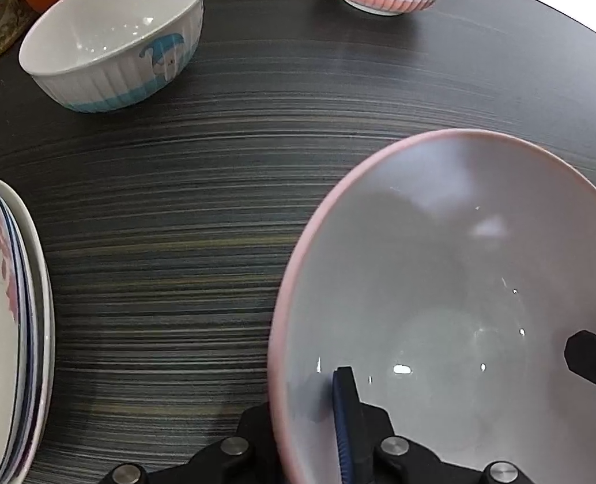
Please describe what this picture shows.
The picture shows a black gripper at the rim of a large pale bowl with a pink edge, on a dark streaked surface with a small decorated white bowl, part of a pink item and a stack of dishes nearby.
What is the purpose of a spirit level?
A spirit level is used to check whether a surface is perfectly horizontal or vertical.
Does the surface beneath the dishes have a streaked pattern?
Yes, it does.
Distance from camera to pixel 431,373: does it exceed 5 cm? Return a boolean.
True
